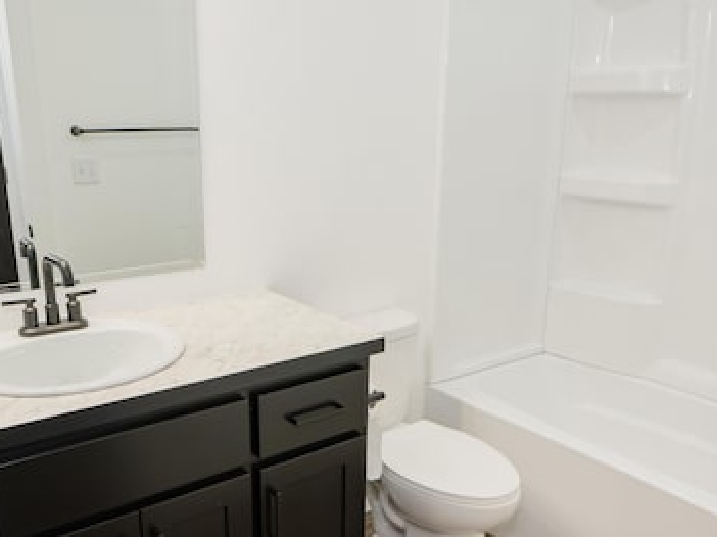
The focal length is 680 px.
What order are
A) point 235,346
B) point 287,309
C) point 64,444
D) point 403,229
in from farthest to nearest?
point 403,229, point 287,309, point 235,346, point 64,444

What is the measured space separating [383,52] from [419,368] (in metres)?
1.13

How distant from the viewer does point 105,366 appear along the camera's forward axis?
5.37 ft

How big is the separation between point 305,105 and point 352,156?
0.79 feet

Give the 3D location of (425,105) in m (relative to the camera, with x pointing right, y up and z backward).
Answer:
(0.23, 0.56, -2.39)

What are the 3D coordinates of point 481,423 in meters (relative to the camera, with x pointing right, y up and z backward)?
(0.44, -0.56, -2.42)

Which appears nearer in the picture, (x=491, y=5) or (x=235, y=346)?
(x=235, y=346)

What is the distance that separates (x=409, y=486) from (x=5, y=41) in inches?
61.8

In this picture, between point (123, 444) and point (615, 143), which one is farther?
point (615, 143)

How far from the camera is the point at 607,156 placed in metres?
2.82

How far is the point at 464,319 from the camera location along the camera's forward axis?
8.88 feet

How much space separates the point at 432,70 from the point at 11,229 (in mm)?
1449

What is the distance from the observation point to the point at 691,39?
2.56 m

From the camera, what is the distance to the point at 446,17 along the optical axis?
2.36 metres

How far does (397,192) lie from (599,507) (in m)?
1.20

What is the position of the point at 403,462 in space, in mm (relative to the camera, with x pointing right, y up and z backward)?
(136, -596, -2040)

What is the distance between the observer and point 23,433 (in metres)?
1.16

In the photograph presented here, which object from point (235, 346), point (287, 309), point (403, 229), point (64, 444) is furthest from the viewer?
point (403, 229)

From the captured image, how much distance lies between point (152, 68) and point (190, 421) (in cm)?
96

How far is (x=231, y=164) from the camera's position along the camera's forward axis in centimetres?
197

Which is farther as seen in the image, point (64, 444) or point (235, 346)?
point (235, 346)

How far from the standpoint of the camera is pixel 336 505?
1.70m

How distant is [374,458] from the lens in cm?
217
